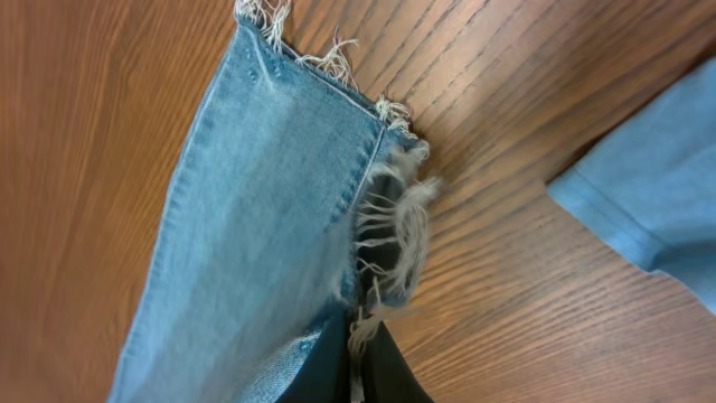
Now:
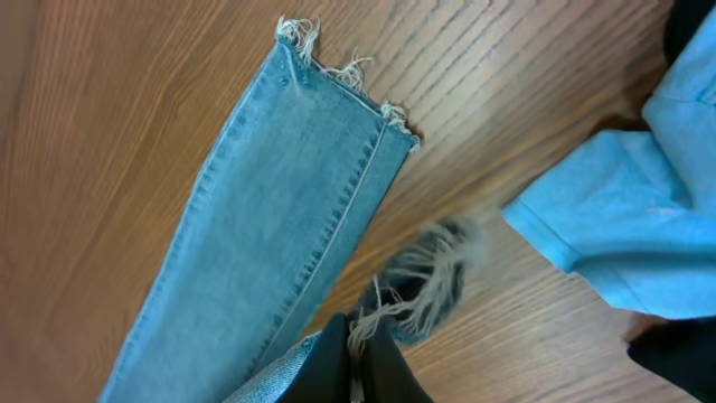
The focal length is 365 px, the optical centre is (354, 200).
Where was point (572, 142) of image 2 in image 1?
[660, 81]
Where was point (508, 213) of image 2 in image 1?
[558, 189]
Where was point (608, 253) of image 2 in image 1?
[710, 241]
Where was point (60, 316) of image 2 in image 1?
[55, 318]
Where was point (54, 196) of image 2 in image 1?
[21, 193]
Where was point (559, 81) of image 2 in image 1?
out of view
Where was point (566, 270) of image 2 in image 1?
[645, 266]
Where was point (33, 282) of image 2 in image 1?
[22, 284]
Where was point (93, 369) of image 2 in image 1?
[95, 371]
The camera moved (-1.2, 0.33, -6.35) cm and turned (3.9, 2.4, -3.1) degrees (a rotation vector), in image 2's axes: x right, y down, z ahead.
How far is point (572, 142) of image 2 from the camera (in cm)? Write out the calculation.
In image 1: (660, 81)
Lens distortion: small
Corrected for the turn = (660, 81) rotated by (-3.9, -2.4, 3.1) degrees = (635, 127)
Disparity in x = 635 - 572 = 63 px
Pixels from centre = 635 - 354 = 281 px
Depth = (focal length · move right - pixels from centre · move ahead) / disparity = (365 · (-1.2) - 281 · (-6.35)) / 63 = (-438 - (-1784.35)) / 63 = 1346.35 / 63 = 21.4 cm
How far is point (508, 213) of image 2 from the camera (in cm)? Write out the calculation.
In image 1: (558, 189)
Lens distortion: small
Corrected for the turn = (558, 189) rotated by (-3.9, -2.4, 3.1) degrees = (538, 224)
Disparity in x = 538 - 508 = 30 px
Pixels from centre = 538 - 354 = 184 px
Depth = (focal length · move right - pixels from centre · move ahead) / disparity = (365 · (-1.2) - 184 · (-6.35)) / 30 = (-438 - (-1168.4)) / 30 = 730.4 / 30 = 24.3 cm
